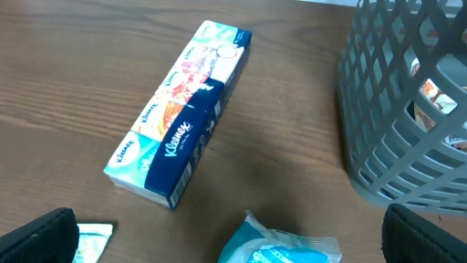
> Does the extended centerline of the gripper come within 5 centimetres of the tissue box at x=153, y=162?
no
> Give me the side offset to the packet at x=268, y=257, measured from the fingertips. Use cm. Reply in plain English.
The lateral shift required before the jaws line up with the packet at x=268, y=257 is 4.3 centimetres right.
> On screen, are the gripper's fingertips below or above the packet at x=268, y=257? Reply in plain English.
The gripper's fingertips appear above the packet at x=268, y=257 in the picture.
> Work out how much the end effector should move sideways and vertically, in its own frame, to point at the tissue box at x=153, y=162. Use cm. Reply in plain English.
The sideways and vertical offset from the gripper's axis to the tissue box at x=153, y=162 is 6.5 centimetres left and 9.9 centimetres down.
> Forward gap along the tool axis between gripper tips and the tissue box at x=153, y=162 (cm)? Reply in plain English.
Along the gripper's pointing direction, the tissue box at x=153, y=162 lies ahead of the fingertips by 18.4 centimetres.
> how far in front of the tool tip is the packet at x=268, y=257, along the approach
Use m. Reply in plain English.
For the fingertips to be even with the packet at x=268, y=257, the arm must advance 0.099 metres.
